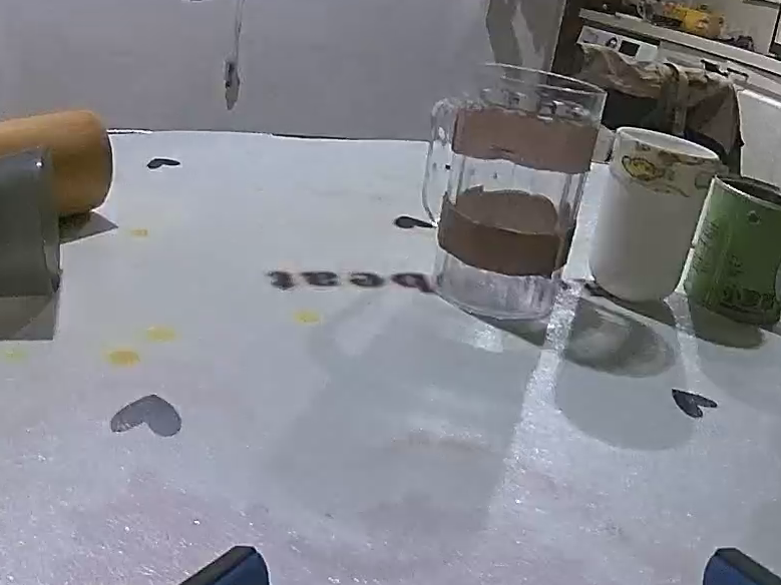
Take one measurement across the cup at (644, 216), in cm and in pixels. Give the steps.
True span ≈ 5.8 cm
Edges: (603, 202), (693, 233)
Apparent span = sqrt((693 - 603)^2 + (233 - 202)^2) = 95 px
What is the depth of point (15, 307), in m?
0.32
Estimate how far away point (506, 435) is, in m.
0.31
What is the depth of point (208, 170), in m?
0.55
